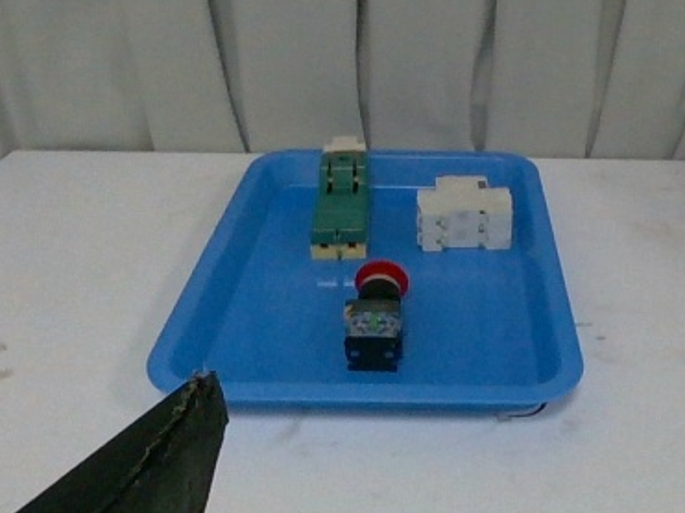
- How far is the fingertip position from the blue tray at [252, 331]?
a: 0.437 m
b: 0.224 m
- a
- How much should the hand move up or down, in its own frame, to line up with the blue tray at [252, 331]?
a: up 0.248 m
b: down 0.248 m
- b
